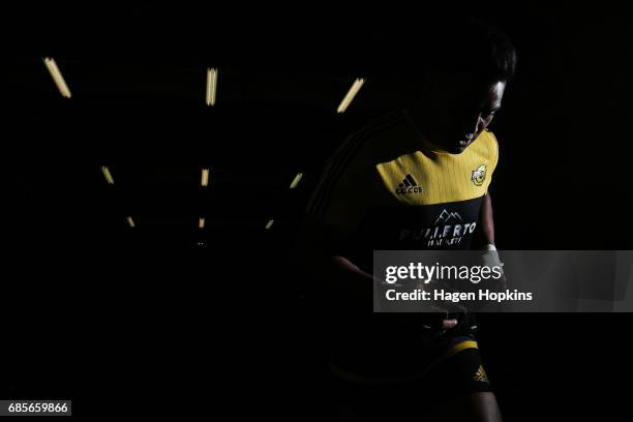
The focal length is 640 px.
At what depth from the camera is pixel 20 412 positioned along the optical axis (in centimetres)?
466

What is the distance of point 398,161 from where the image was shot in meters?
2.02

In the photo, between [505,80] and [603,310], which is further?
[603,310]

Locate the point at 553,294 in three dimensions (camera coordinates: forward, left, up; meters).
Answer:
(6.16, -2.30, -0.81)

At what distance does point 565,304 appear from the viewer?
20.3 ft

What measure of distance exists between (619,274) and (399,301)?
4.83 meters

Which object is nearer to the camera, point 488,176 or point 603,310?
point 488,176

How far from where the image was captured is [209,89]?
306 inches

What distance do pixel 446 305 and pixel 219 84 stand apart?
20.1 ft

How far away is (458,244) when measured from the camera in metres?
2.13

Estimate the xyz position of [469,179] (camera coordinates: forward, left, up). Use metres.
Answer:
(2.17, -0.52, 0.11)

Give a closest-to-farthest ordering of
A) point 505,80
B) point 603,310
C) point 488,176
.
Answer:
1. point 505,80
2. point 488,176
3. point 603,310

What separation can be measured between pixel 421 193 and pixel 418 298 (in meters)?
0.34

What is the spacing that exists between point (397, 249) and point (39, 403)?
4.20m

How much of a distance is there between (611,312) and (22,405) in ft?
16.9

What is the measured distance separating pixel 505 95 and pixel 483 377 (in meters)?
3.75

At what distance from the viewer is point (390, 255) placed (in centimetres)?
200

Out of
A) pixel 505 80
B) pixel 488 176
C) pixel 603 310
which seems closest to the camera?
pixel 505 80

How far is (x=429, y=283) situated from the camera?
1993 mm

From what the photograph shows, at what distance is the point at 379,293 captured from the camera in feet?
6.27

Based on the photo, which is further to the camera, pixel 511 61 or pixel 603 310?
pixel 603 310

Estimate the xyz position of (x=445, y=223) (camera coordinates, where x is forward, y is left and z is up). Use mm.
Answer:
(2074, -420, -42)

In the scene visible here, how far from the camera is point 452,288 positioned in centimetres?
212
